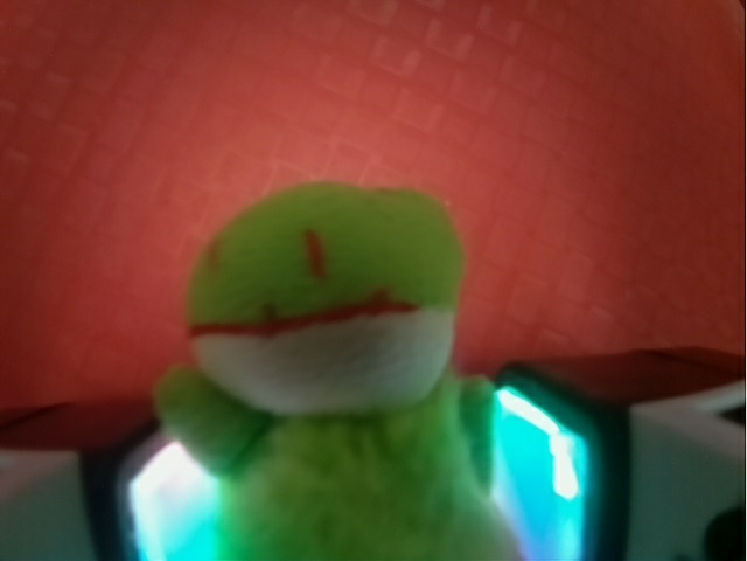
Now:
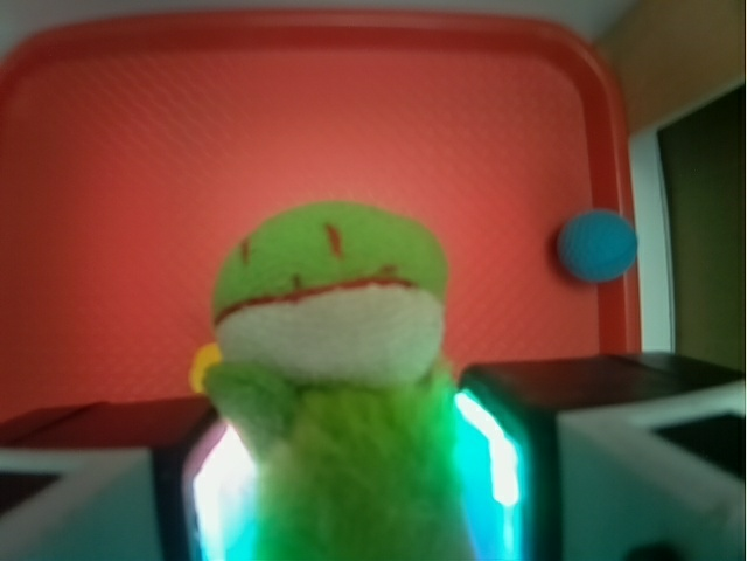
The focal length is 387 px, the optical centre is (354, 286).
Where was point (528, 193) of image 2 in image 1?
[698, 25]
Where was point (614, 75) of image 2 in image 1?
out of view
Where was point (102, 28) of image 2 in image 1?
out of view
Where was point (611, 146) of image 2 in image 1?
out of view
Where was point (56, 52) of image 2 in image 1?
out of view
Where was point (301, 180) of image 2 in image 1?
[130, 186]
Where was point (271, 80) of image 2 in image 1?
out of view
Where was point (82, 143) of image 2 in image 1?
out of view
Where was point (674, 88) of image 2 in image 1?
out of view
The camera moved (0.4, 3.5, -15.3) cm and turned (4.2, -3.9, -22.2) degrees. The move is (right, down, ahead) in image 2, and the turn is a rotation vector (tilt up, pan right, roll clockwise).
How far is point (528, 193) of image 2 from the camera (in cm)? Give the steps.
Match in image 1: (698, 25)
Lens distortion: too large to triangulate
Depth by eye: about 23.1 cm
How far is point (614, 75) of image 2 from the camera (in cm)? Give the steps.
Match in image 1: out of view, so can't triangulate
Depth by eye: about 22.5 cm
